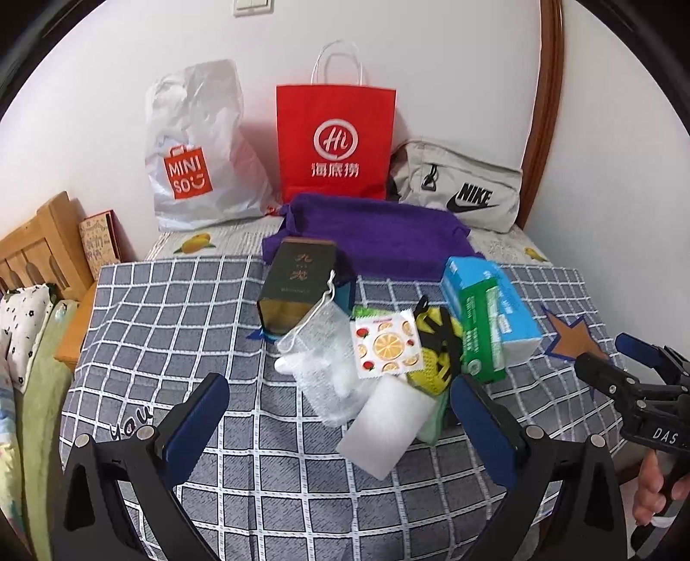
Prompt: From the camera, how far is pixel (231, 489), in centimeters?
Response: Its depth is about 17.8 cm.

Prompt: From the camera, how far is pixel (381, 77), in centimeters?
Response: Its depth is about 45.3 cm.

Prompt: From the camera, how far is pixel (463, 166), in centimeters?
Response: Its depth is about 49.5 cm.

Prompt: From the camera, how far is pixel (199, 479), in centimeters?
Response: Its depth is about 17.9 cm.

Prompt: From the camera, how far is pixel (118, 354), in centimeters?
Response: Its depth is about 25.2 cm.

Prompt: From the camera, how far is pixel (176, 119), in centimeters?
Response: Its depth is about 29.8 cm.

